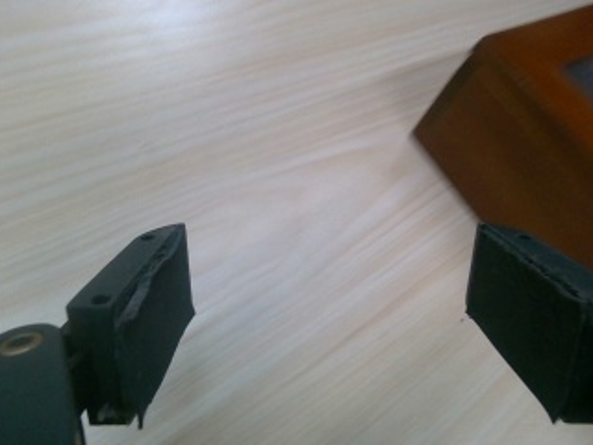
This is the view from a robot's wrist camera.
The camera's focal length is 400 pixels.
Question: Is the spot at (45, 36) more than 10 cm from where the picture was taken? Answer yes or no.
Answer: yes

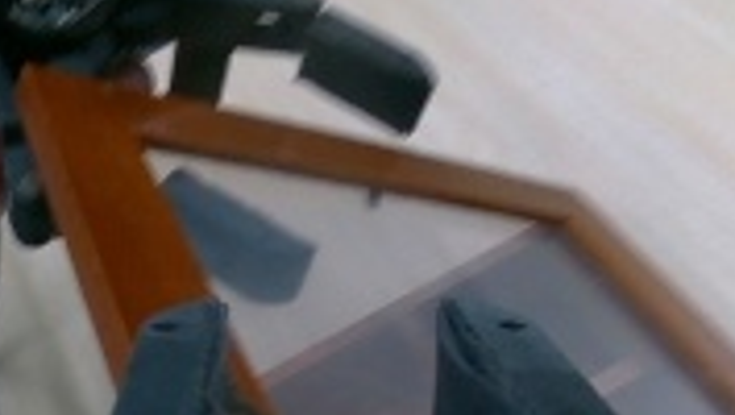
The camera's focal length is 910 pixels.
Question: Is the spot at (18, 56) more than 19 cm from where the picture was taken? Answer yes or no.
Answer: yes

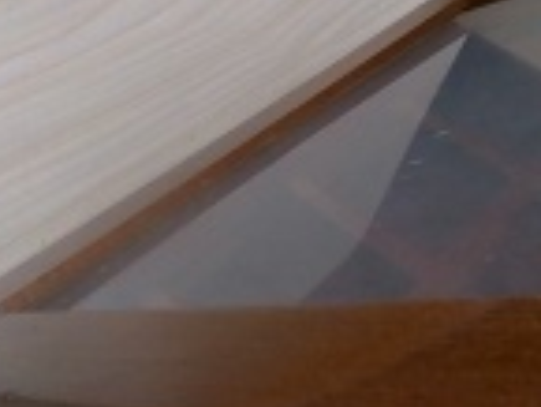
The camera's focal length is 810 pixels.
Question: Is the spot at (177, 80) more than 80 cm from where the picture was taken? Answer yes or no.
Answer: no

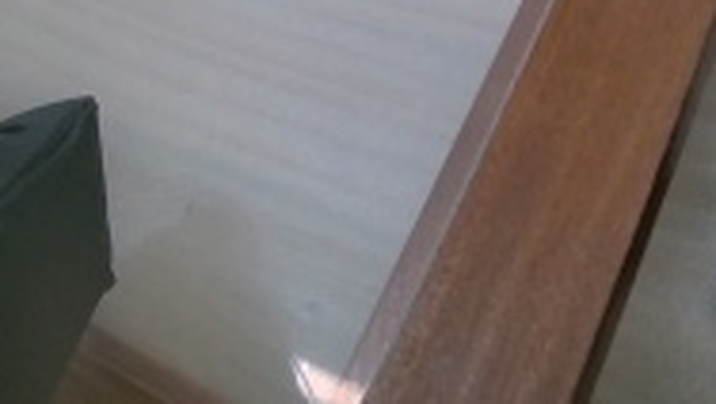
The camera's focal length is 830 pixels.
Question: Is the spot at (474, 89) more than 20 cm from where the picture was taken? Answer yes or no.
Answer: no

